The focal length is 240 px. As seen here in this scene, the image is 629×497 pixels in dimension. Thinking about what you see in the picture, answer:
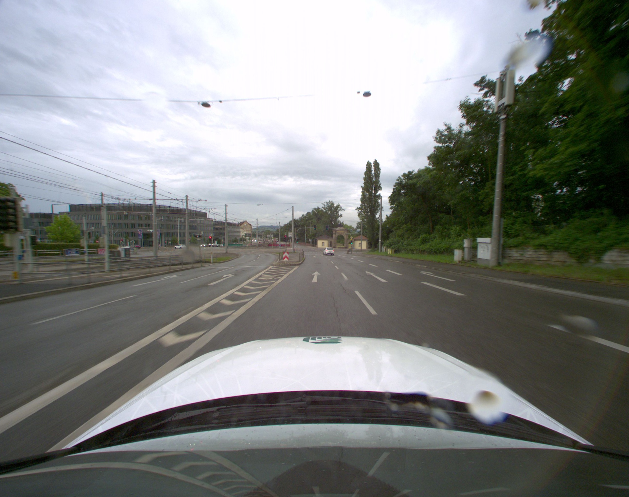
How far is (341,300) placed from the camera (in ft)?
22.8

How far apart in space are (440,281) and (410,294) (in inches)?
147

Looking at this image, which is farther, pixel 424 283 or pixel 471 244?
pixel 471 244

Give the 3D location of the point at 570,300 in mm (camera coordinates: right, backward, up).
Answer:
(7075, -6623, -1489)

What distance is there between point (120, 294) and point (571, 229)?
66.9ft

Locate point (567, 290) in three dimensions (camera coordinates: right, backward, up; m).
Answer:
(7.74, -7.33, -1.33)

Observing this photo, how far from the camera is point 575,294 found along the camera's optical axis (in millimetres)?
7070

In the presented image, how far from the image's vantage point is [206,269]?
62.0 ft

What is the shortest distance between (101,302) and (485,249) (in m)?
20.2

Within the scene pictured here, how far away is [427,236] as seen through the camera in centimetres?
2875

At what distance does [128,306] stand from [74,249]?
39.1 meters

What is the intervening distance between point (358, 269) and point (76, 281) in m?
14.9

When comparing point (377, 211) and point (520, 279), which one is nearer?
point (520, 279)

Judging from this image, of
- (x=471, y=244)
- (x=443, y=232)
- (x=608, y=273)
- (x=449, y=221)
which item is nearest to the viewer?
(x=608, y=273)

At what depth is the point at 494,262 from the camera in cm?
1439

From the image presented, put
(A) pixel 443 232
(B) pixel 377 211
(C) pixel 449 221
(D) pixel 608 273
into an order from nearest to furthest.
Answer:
(D) pixel 608 273 < (A) pixel 443 232 < (C) pixel 449 221 < (B) pixel 377 211

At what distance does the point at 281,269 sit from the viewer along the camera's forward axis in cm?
1760

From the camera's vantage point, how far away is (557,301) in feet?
21.1

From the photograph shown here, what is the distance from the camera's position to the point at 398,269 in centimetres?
1614

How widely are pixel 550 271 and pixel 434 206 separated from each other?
2591 centimetres

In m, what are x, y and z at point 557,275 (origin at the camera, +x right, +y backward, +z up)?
(10.38, -10.23, -1.20)

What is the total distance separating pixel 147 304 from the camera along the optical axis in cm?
682

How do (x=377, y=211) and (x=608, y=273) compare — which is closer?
(x=608, y=273)
